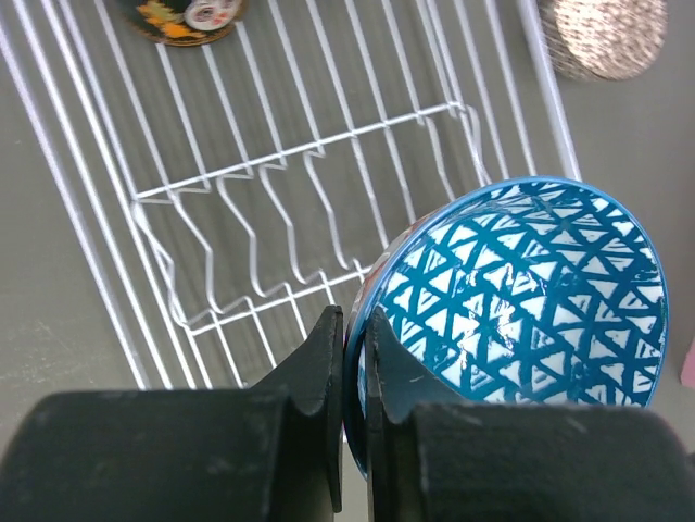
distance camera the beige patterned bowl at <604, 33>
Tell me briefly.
Approximately 0.359 m.

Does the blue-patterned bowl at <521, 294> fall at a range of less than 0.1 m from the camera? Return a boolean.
false

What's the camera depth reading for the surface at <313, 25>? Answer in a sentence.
The depth is 0.347 m.

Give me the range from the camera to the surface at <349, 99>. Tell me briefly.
0.358 m from the camera.

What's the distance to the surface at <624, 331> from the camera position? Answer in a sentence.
It's roughly 0.162 m from the lens.

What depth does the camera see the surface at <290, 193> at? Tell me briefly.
Depth: 0.352 m.

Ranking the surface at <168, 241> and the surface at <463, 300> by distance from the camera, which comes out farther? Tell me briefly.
The surface at <168, 241>, by depth.

